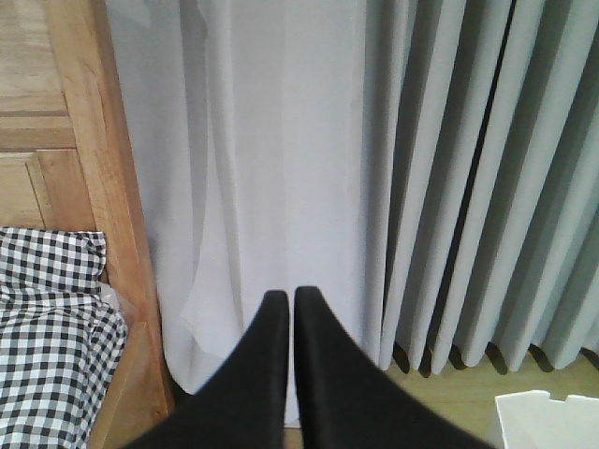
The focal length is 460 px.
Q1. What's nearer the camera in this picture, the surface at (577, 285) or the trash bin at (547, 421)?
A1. the trash bin at (547, 421)

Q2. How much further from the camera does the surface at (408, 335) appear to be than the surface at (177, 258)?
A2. 337 mm

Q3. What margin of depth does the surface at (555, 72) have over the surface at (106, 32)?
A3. 217 mm

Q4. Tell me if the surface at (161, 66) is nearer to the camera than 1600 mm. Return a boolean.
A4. true

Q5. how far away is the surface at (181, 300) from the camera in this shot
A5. 937 mm

